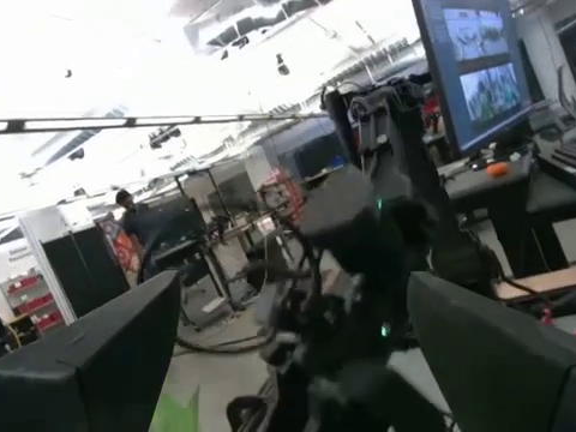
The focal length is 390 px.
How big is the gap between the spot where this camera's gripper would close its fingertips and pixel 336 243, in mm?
175

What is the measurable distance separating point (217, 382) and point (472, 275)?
2515 mm

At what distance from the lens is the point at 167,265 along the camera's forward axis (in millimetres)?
4068

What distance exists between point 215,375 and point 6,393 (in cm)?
309.0

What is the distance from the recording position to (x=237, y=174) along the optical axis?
5.26 meters

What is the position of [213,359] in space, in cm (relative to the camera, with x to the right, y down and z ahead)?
(-62.3, 118.2, 315.1)

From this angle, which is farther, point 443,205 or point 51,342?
point 443,205

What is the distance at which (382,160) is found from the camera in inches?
17.41

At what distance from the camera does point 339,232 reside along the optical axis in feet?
0.91

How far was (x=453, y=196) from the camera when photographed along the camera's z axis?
1023mm

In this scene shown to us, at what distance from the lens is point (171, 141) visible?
5.16m

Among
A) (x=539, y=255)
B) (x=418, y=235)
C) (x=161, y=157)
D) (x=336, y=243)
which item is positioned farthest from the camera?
(x=161, y=157)

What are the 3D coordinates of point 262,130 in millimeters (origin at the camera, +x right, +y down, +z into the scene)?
(-363, -1168, 5298)

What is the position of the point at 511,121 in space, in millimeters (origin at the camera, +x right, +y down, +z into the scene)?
(652, -276, 1181)

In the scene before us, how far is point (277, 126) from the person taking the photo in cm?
530.7

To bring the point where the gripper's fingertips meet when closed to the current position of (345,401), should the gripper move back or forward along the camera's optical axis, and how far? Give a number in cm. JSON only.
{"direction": "forward", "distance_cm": 13.2}

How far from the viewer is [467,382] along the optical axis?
83 millimetres

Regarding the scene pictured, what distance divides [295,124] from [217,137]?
3.524 ft

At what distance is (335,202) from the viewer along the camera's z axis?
301 millimetres

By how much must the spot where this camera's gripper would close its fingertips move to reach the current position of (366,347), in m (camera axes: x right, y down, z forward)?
(0.056, 0.078, 0.184)

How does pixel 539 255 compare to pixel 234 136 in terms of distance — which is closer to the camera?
pixel 539 255

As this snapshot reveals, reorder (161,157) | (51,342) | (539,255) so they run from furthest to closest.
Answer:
(161,157), (539,255), (51,342)

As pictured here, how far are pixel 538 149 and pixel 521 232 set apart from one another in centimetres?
41.4

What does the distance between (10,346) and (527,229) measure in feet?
10.93

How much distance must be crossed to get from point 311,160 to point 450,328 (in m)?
5.30

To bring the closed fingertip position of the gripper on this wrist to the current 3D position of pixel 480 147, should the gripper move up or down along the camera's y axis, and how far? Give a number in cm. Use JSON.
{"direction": "up", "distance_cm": 19.1}

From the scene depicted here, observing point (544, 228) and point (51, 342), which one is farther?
point (544, 228)
